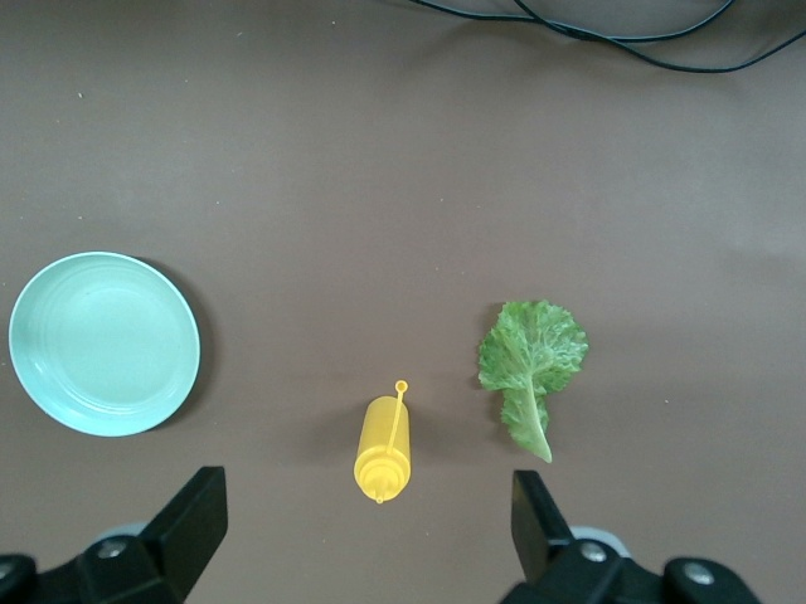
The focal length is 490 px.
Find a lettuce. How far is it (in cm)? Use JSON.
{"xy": [533, 351], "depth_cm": 52.6}
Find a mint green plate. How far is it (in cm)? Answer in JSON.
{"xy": [105, 346], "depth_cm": 52.9}
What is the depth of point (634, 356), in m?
0.546
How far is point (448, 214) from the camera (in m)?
0.523
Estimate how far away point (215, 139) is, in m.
0.509
